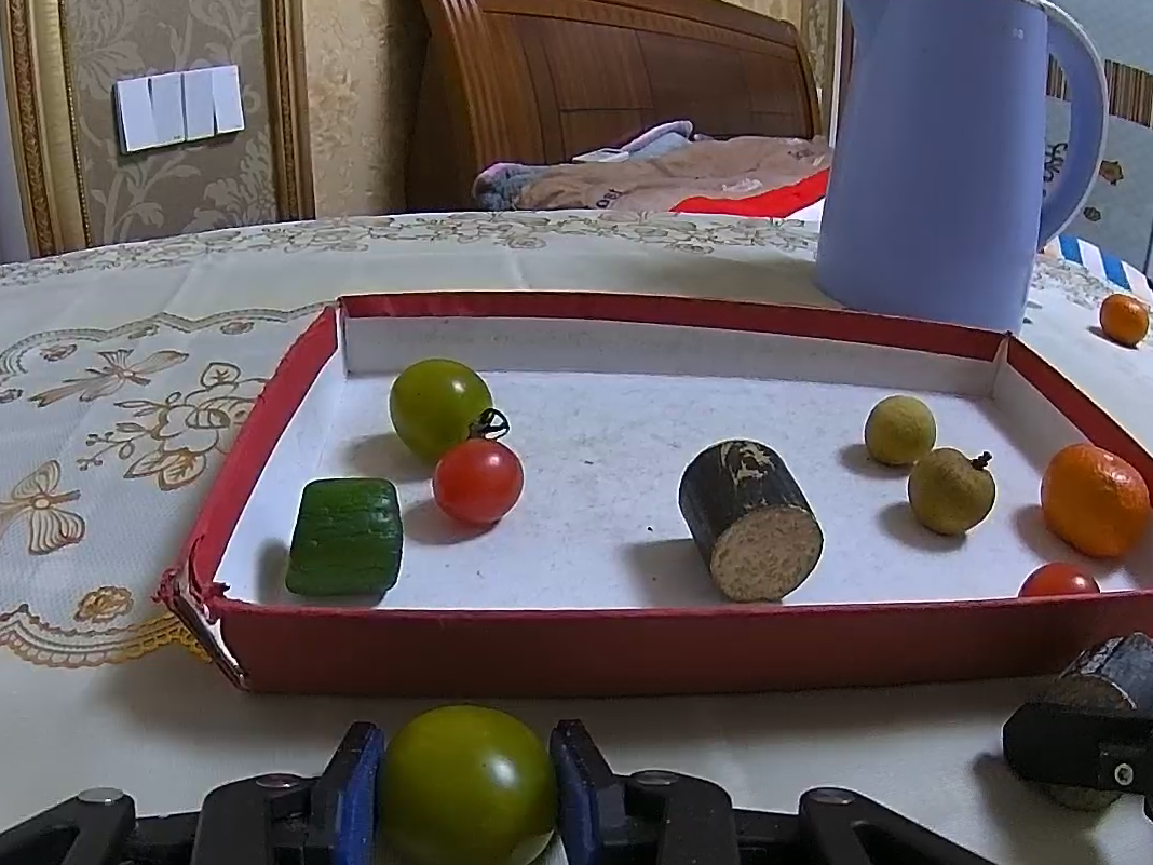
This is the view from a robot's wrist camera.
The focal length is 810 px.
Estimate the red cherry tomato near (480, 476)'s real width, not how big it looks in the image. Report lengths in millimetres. 27 millimetres
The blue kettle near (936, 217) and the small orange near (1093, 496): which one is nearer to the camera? the small orange
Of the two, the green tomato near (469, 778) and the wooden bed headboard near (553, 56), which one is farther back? the wooden bed headboard
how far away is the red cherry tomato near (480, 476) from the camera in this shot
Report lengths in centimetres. 23.3 centimetres
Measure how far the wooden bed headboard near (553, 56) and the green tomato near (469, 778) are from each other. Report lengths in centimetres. 143.6 centimetres
